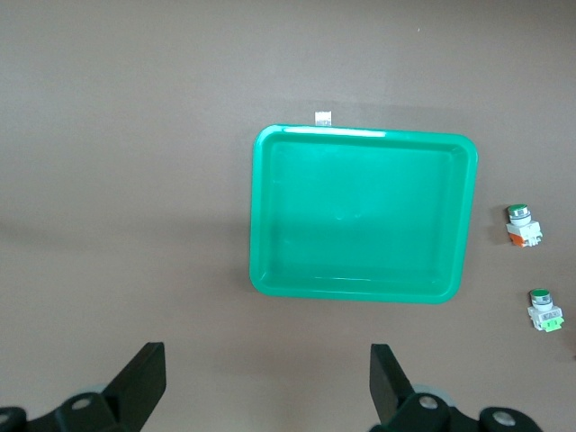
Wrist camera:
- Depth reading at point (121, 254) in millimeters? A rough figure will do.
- ~582 mm
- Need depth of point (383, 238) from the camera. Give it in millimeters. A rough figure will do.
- ~570 mm
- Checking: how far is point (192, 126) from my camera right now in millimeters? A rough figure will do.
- ~536 mm
